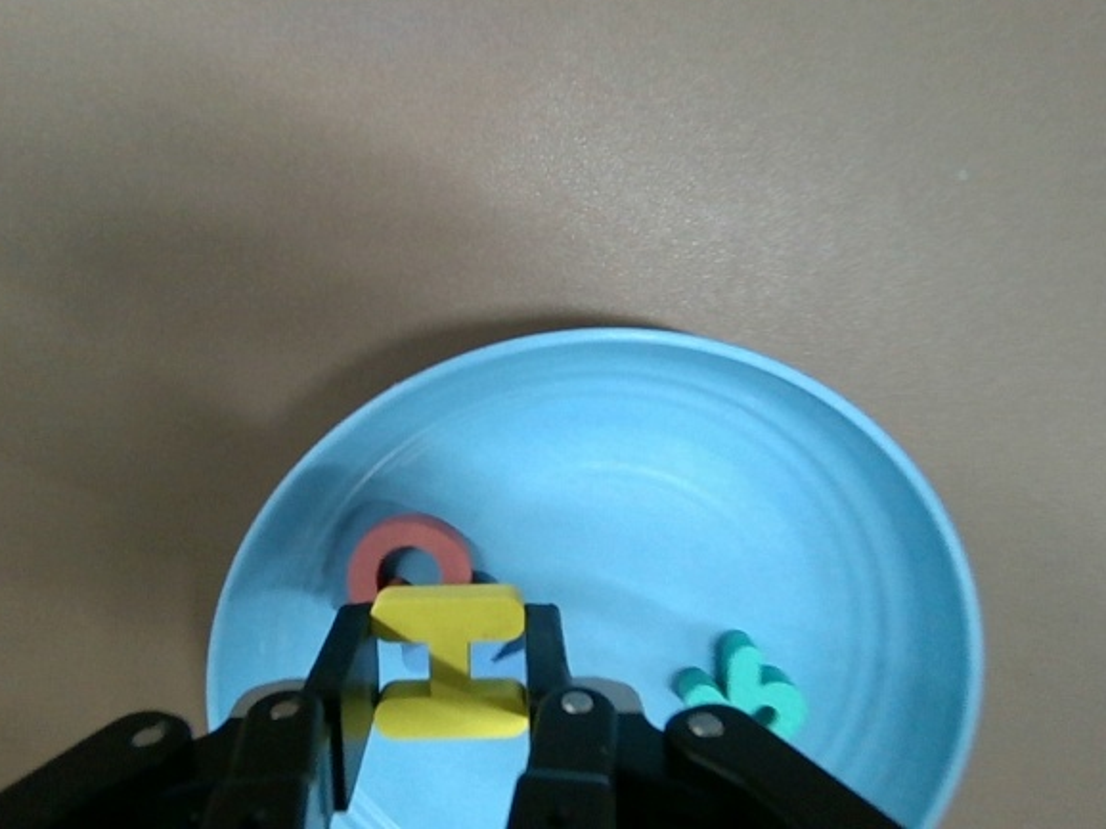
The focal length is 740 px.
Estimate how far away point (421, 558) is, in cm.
19.8
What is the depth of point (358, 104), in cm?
18.0
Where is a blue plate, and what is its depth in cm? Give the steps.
Position in the image: (670, 485)
Edges: (268, 503), (976, 606)
Size in pixels = √((976 - 268)² + (606 - 503)²) = 715 px
True size ≈ 17.7 cm
Distance = focal length · true size / size in pixels = 740 · 17.7 / 715 = 18.3 cm
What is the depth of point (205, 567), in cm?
20.2
